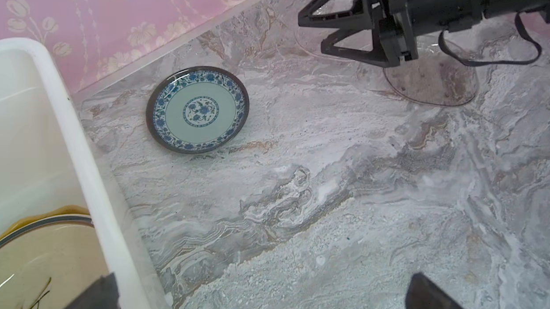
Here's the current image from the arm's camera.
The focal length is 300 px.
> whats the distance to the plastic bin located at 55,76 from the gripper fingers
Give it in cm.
The plastic bin located at 55,76 is located 25.5 centimetres from the end effector's fingertips.
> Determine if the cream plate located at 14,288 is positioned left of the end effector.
Yes.
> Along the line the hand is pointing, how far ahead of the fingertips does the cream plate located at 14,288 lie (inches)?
Moving straight along its axis, the tool tip reaches the level of the cream plate located at 14,288 after 4.6 inches.
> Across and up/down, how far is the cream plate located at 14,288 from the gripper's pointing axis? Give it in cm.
Aligning the claw with the cream plate located at 14,288 in gripper coordinates takes 22.7 centimetres left and 16.4 centimetres down.
